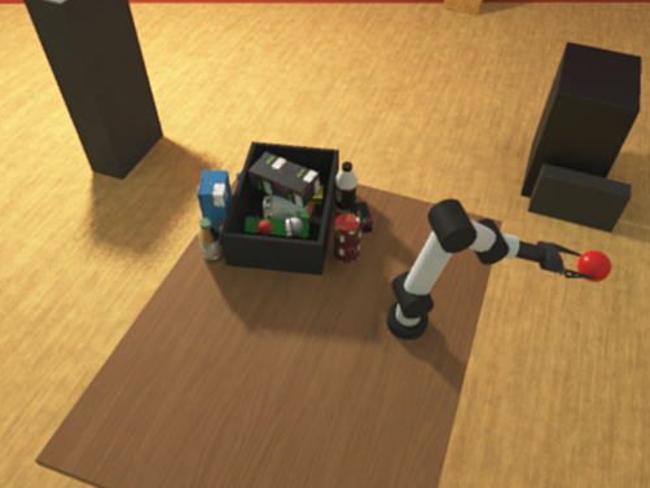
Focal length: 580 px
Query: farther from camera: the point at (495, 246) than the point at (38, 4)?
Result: No.
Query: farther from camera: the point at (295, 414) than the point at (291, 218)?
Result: No.
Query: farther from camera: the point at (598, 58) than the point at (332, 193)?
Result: Yes.
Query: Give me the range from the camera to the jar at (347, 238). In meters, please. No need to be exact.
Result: 1.5 meters.
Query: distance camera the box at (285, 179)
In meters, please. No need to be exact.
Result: 1.6 meters.
